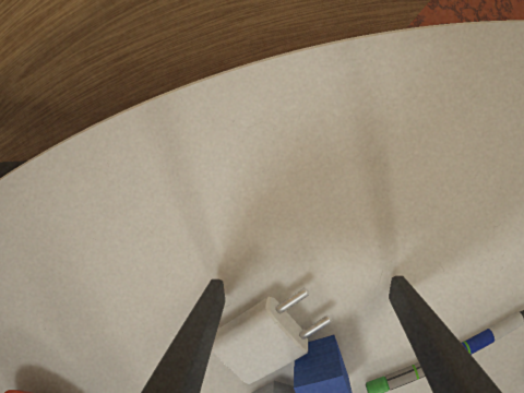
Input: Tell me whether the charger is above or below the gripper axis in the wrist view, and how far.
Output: down: 0.6 inches
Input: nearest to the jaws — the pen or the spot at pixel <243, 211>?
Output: the spot at pixel <243, 211>
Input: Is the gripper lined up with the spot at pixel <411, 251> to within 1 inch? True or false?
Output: false
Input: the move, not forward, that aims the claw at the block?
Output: right: 0.2 inches and down: 1.1 inches
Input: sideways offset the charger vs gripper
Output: left: 0.8 inches
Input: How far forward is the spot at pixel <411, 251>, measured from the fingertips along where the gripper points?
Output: 0.2 inches
